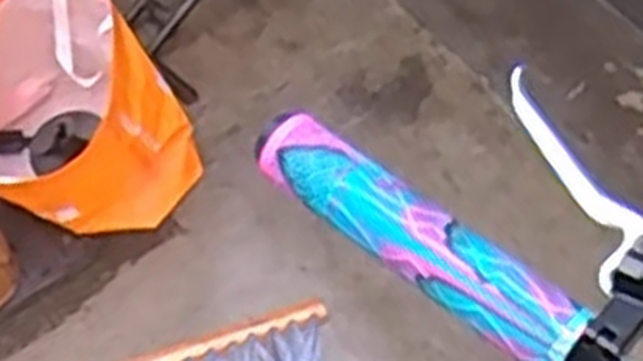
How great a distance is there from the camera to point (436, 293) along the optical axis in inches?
19.28

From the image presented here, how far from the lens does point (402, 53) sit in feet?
6.09

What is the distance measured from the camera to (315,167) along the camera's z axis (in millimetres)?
512

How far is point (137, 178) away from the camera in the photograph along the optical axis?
5.658 feet

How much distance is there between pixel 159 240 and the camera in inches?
68.67

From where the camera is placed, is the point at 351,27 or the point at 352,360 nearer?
the point at 352,360

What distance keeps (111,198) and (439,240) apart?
1.28 metres

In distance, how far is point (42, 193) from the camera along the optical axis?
167.1 cm

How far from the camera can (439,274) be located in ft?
1.60

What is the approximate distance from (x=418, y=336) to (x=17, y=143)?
0.73m

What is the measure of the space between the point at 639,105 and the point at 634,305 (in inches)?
54.35

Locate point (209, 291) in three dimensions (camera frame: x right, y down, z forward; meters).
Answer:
(-0.157, 0.156, 1.684)

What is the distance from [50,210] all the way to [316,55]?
0.49 meters

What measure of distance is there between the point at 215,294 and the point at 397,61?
1.539 feet

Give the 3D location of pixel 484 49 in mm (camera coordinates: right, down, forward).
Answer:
(251, -202, 1835)

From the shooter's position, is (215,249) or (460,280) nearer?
(460,280)

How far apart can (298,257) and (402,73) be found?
35.0 centimetres

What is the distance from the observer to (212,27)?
76.85 inches

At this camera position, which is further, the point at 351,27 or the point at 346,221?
the point at 351,27

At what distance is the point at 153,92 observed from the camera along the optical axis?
5.525ft

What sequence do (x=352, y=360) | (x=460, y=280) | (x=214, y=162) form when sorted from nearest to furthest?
(x=460, y=280) < (x=352, y=360) < (x=214, y=162)

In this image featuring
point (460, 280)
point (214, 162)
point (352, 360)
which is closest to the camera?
point (460, 280)

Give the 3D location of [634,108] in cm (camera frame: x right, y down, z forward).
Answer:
(46.9, -10.9, 178.1)
